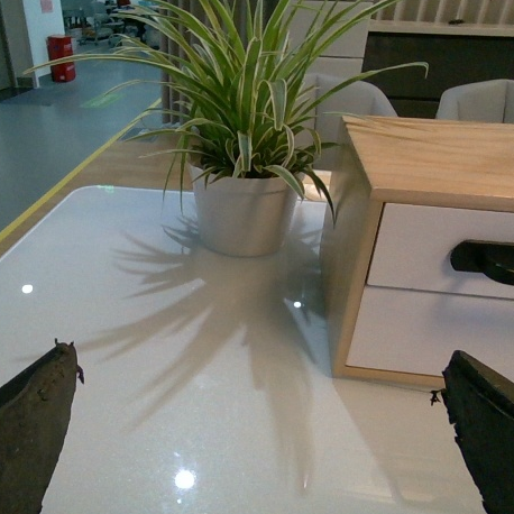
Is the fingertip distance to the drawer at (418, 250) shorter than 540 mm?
yes

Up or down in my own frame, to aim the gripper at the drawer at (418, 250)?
down

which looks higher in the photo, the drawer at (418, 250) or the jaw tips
the drawer at (418, 250)

